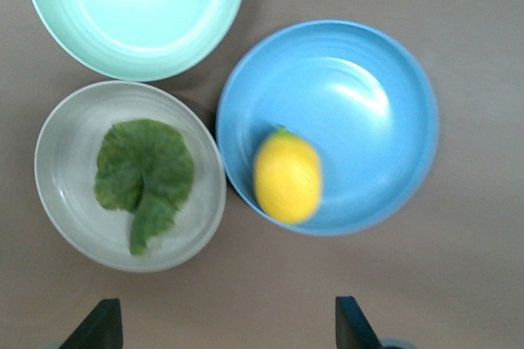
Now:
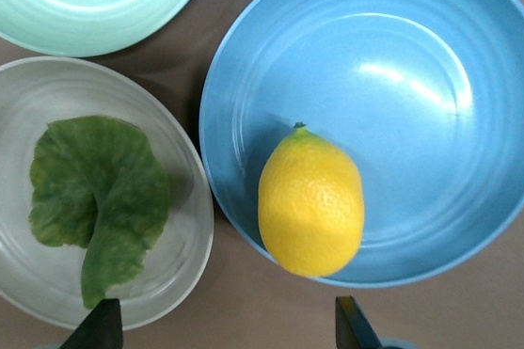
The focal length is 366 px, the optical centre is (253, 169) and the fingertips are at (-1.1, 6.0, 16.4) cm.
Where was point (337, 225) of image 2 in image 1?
[304, 190]
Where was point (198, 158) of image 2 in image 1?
[216, 148]
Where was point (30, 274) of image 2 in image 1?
[91, 231]
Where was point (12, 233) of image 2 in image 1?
[78, 201]
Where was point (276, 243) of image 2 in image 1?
[265, 203]
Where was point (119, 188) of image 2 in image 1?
[159, 169]
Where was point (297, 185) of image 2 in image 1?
[280, 165]
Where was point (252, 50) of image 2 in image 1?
[253, 78]
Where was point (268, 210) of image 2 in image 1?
[261, 181]
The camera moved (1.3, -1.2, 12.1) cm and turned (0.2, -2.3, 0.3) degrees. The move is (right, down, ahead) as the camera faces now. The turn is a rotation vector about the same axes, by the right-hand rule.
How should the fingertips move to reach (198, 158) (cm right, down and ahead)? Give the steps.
Match in image 1: (216, 148)
Lens distortion: small
With the camera's turn undone = (216, 148) rotated by (-0.2, 2.3, -0.3) degrees = (231, 150)
Shift in x = 231 - 198 = 33 px
Pixels from centre = 231 - 253 = -22 px
Depth = (focal length * move right - pixels from centre * move ahead) / shift = (366 * 1.3 - (-22) * 12.1) / 33 = (475.8 - (-266.2)) / 33 = 742 / 33 = 22.5 cm
Right of the camera = (x - centre x) * depth / focal length = (198 - 253) * 22.5 / 366 = -3.4 cm
Down from the camera = (y - centre y) * depth / focal length = (158 - 169) * 22.5 / 366 = -0.7 cm
Offset = (right, down, depth) - fingertips = (-3.4, -0.7, 22.5) - (-1.1, 6.0, 16.4) = (-2.3, -6.7, 6.1) cm
Is that point where the fingertips would close? no
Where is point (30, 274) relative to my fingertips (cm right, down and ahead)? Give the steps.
Match in image 1: (91, 231)
Lens distortion: small
With the camera's turn undone = (91, 231) rotated by (-0.2, 2.3, -0.3) degrees = (109, 232)
Shift in x = 109 - 30 = 79 px
Pixels from centre = 109 - 253 = -144 px
Depth = (focal length * move right - pixels from centre * move ahead) / shift = (366 * 1.3 - (-144) * 12.1) / 79 = (475.8 - (-1742.4)) / 79 = 2218.2 / 79 = 28.1 cm
Right of the camera ~ -17.4 cm
Down from the camera ~ 8.1 cm
Offset = (right, down, depth) - fingertips = (-17.4, 8.1, 28.1) - (-1.1, 6.0, 16.4) = (-16.3, 2.1, 11.7) cm
Is that point where the fingertips would close? no
